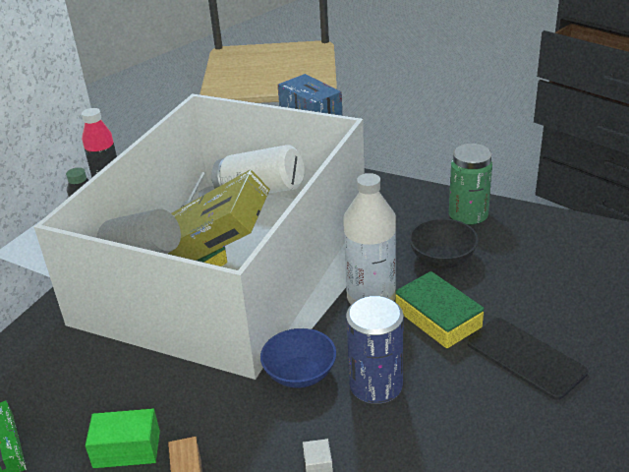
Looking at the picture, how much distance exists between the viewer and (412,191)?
1.354m

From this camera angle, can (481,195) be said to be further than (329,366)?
Yes

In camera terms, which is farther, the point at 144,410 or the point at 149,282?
the point at 149,282

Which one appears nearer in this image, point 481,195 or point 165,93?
point 481,195

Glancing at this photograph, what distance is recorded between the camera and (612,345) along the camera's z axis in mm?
1032

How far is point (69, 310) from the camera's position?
110.0 cm

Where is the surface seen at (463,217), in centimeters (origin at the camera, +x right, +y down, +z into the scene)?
(23.3, -2.8, 125.3)

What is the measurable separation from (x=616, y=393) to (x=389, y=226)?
1.128 ft

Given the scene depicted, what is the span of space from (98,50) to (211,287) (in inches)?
121.11

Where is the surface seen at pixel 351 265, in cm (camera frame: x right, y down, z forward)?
(5.0, 3.9, 108.1)

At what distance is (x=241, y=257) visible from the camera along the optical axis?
1226mm

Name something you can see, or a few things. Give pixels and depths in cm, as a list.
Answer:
- bottle (370,243): 104.4 cm
- block (123,439): 89.9 cm

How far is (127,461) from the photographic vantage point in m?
0.916

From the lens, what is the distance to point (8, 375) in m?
1.053

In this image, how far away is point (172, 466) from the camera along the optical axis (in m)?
0.870

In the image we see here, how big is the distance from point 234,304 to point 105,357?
232 millimetres

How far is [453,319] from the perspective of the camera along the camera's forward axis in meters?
1.039

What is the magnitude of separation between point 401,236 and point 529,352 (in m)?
0.308
